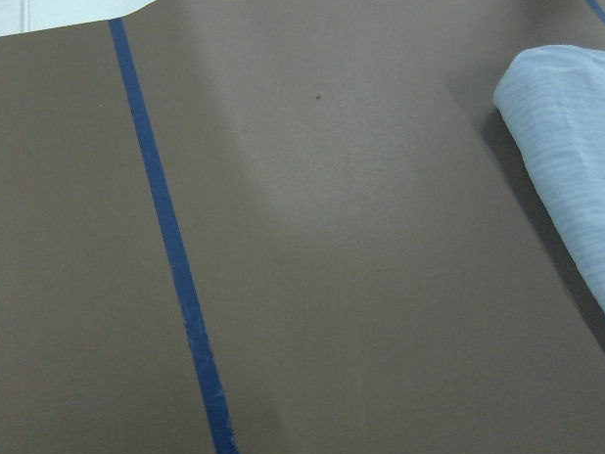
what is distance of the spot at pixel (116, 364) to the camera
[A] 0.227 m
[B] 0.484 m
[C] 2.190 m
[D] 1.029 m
A
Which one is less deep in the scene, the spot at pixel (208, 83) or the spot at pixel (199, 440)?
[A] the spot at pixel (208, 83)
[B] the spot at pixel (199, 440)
B
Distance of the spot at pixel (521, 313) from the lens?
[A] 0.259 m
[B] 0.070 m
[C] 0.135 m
A
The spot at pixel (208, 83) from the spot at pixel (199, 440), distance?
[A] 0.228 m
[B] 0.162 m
A
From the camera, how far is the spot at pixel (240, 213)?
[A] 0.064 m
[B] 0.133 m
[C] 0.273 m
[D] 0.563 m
C
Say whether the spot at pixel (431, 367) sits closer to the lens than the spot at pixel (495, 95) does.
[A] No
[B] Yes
B
